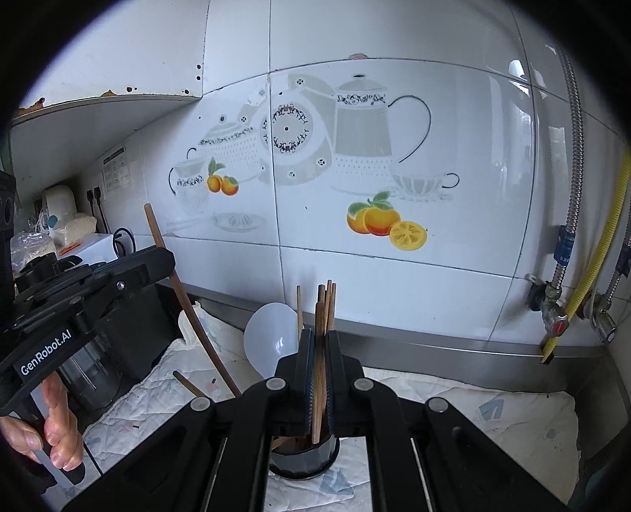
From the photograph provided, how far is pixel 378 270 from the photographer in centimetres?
31.2

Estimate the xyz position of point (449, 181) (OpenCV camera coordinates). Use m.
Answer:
(0.150, -0.102, 0.230)

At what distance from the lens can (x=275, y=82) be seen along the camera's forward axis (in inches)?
9.40

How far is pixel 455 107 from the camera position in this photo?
0.613 feet

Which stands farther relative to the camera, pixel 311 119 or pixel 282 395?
pixel 311 119

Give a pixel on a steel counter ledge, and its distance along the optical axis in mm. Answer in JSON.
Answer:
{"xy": [434, 343], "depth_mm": 304}

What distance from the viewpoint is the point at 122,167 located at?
408 millimetres

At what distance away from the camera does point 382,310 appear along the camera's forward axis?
335mm

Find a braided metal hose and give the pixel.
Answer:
(577, 157)

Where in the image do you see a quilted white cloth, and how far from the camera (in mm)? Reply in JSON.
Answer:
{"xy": [493, 413], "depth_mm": 256}

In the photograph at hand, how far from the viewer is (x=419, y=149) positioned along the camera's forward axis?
8.92 inches

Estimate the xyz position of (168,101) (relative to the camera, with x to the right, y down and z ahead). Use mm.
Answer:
(-219, -253, 240)

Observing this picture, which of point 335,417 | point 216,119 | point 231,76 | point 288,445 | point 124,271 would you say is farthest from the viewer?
point 216,119

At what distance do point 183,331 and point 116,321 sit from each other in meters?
0.14

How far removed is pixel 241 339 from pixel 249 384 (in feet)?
0.28

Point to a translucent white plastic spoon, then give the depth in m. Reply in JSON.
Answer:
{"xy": [272, 339], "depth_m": 0.261}

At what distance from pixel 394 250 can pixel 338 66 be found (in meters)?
0.24

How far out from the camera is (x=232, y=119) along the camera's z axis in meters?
0.28

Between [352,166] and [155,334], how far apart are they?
0.47 m

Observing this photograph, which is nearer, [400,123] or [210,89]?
[400,123]

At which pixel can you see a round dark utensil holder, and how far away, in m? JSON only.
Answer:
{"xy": [303, 461], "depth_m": 0.199}

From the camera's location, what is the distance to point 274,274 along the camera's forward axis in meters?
0.38
